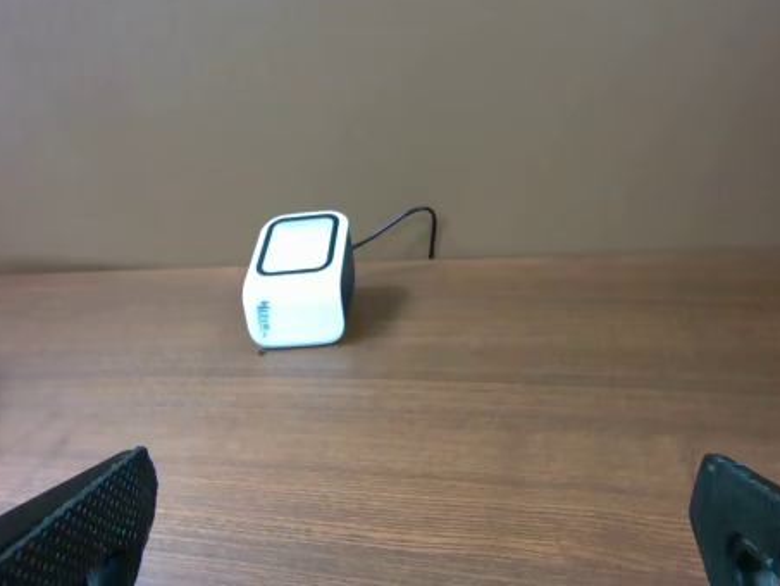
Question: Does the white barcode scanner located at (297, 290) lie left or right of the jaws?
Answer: I'd say left.

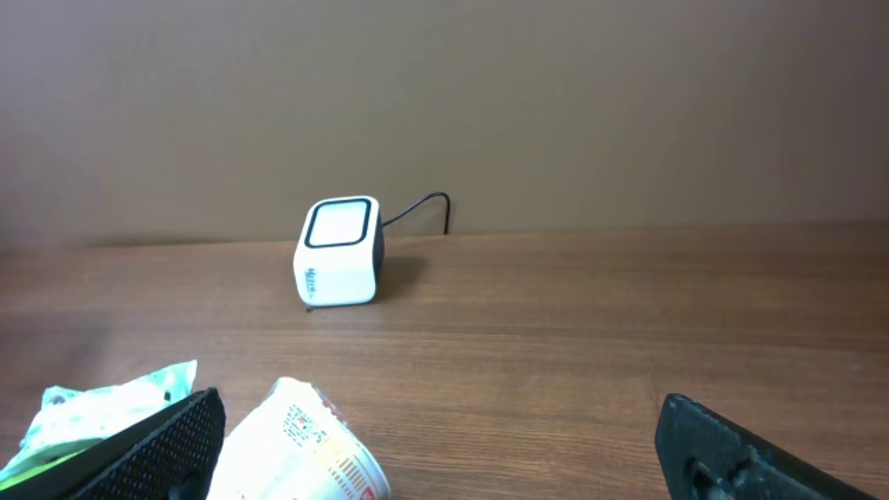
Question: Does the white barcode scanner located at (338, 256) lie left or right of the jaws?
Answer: I'd say left.

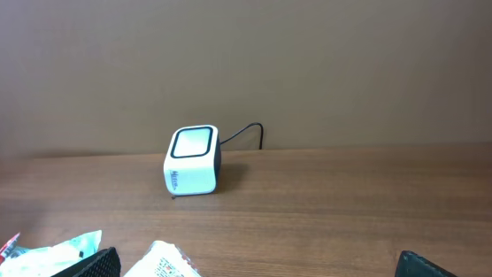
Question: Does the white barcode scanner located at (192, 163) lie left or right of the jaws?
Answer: I'd say left.

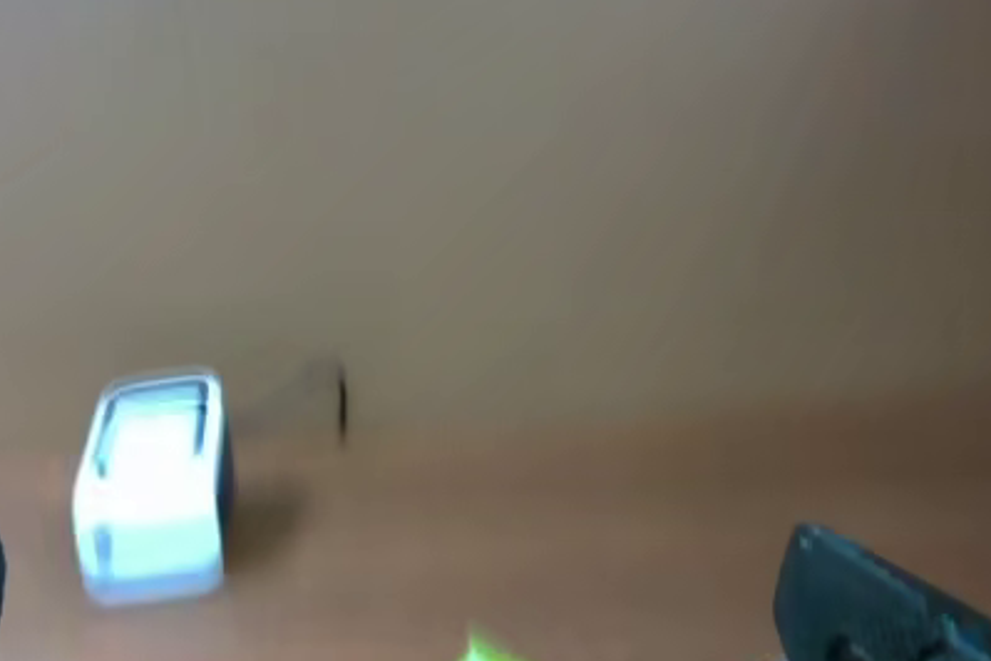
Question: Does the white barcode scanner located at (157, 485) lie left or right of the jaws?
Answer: I'd say left.

